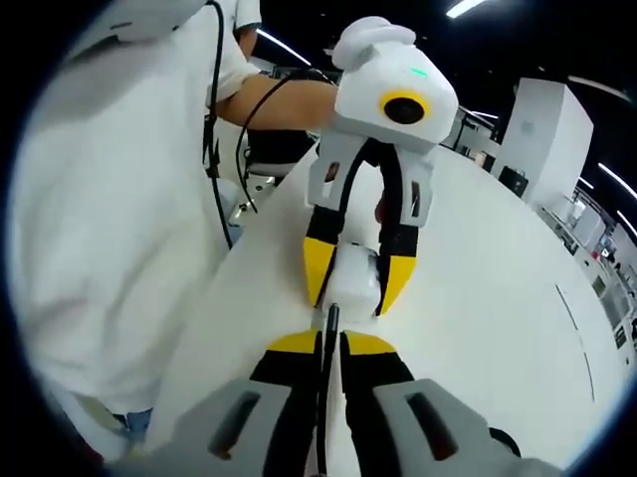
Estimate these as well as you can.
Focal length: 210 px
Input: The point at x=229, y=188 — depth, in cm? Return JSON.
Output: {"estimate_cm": 41.6}
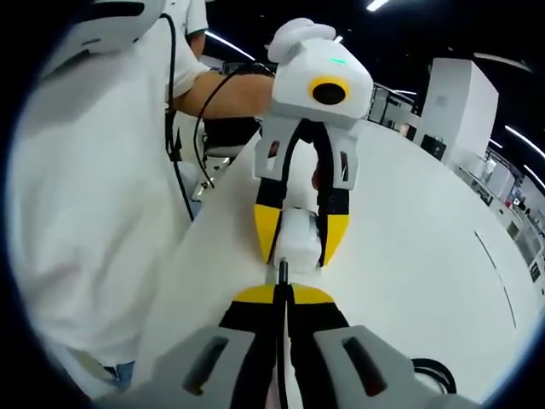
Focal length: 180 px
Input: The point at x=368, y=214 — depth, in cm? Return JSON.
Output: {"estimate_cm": 24.5}
